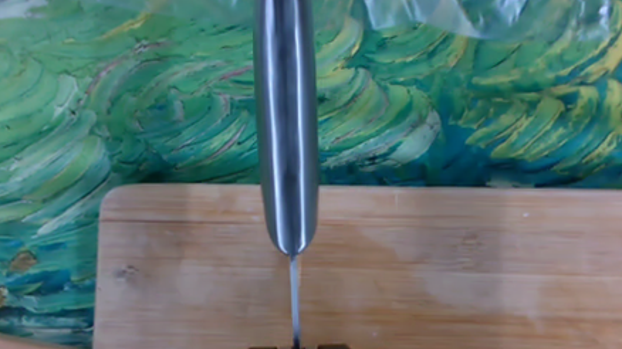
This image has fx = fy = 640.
(1) camera to the point at [193, 36] distance pls
Report lengths in centimetres.
Solution: ~33.4cm
(2) What's the z-distance of the point at [455, 241] from the camera (centimetres)?
Solution: ~30.4cm
(3) camera to the point at [578, 29] distance pls
Report lengths in centimetres.
Solution: ~32.7cm
(4) I'd like the distance from the camera to the point at [148, 90]. Report lengths in centimetres.
Solution: ~33.2cm
(5) At what distance from the camera does the point at [212, 254] appear (centimetres)?
Solution: ~30.9cm
